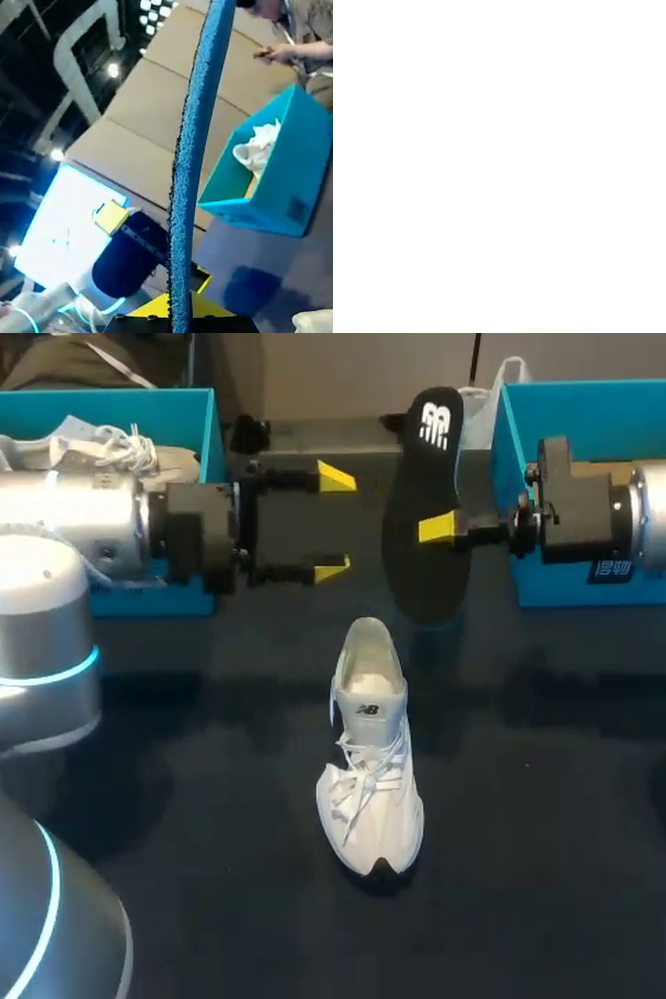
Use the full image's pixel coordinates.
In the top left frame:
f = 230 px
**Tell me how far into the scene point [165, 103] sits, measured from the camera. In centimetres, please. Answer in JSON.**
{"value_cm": 242.9}

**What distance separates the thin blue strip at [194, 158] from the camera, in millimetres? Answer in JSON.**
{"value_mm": 68}

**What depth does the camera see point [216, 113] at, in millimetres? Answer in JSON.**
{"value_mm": 2447}

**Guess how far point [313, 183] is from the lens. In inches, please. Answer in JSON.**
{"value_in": 15.5}

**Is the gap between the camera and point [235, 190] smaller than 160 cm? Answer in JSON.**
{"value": true}

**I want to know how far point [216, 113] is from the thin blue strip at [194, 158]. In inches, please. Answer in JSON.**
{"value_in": 98.7}

